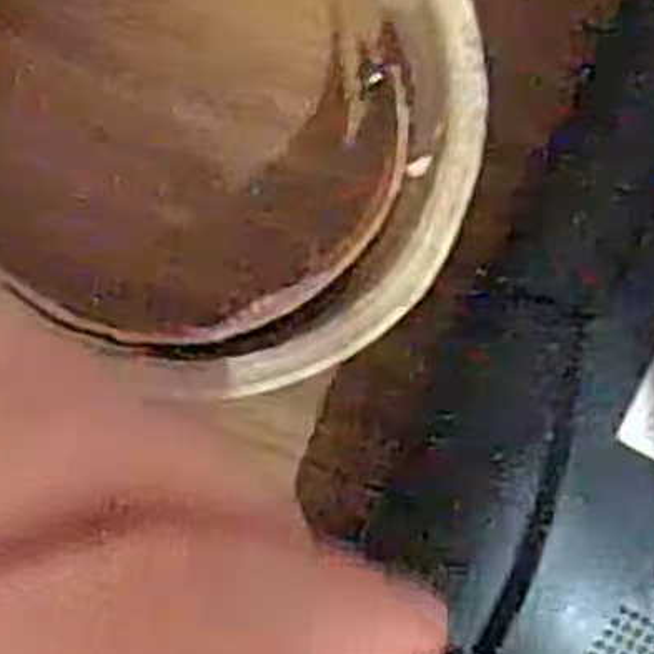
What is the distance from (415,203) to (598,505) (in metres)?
0.052

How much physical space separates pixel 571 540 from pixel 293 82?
86mm

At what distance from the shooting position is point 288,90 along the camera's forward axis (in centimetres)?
20.7

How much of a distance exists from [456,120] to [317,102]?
2.8 cm

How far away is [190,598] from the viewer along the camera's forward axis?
11.1cm

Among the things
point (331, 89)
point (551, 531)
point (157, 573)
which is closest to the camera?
point (157, 573)

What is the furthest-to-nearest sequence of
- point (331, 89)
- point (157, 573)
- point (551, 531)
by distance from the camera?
point (331, 89), point (551, 531), point (157, 573)

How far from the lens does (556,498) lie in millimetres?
178

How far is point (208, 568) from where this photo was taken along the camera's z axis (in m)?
0.113

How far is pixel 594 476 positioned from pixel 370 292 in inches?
1.66

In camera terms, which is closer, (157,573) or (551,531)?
(157,573)

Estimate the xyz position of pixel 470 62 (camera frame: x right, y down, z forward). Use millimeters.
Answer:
(22, -40, 191)

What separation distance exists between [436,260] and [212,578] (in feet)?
0.286

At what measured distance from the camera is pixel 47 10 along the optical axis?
19.6 cm

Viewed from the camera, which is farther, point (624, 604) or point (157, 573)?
point (624, 604)

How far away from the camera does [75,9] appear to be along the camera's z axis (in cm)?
19.8

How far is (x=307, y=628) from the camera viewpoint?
12.0 cm

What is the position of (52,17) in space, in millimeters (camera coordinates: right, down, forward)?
(-43, -49, 197)

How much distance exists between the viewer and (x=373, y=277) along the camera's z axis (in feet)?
0.617

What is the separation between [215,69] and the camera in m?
0.205

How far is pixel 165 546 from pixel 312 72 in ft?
0.376

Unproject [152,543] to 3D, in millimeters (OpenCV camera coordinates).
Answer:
(-16, 19, 111)

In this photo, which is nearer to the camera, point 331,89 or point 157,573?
point 157,573
